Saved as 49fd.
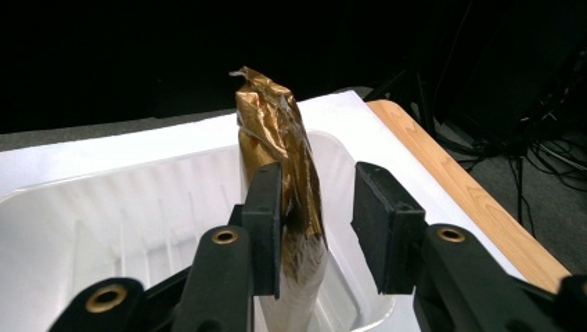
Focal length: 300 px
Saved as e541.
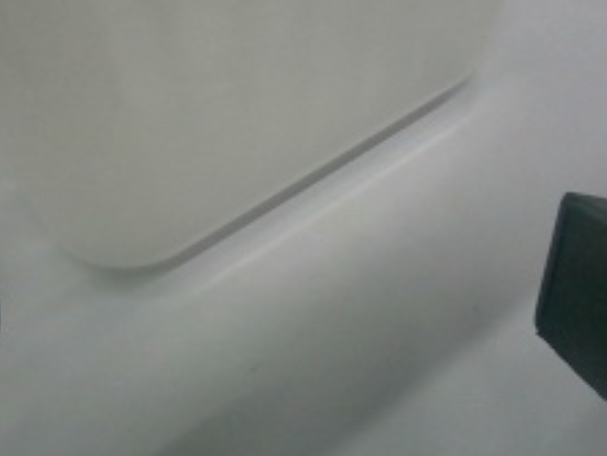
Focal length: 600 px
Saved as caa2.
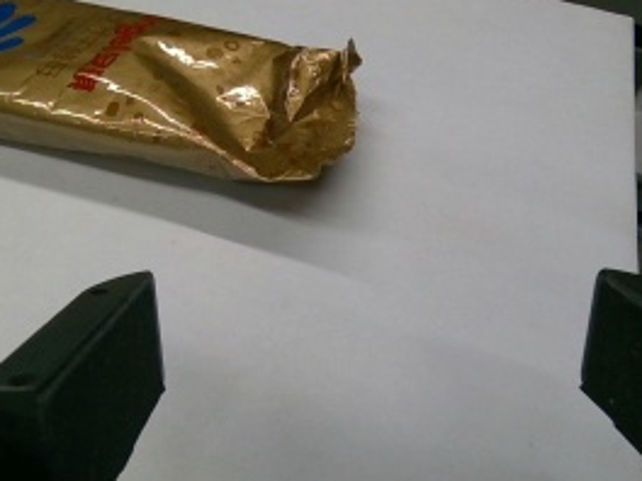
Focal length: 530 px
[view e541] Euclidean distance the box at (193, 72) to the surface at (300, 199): 2.4 inches
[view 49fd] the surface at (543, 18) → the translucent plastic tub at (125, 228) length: 56.2 inches
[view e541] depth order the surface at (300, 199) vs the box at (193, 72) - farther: The surface at (300, 199)
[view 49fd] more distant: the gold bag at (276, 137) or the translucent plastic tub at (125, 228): The translucent plastic tub
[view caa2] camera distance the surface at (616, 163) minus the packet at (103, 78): 2.1 inches
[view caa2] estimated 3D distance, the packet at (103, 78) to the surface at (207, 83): 1.4 inches
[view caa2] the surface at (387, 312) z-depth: 6.5 inches
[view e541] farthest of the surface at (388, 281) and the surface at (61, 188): The surface at (388, 281)
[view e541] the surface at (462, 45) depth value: 6.3 inches
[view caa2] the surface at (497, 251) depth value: 7.4 inches
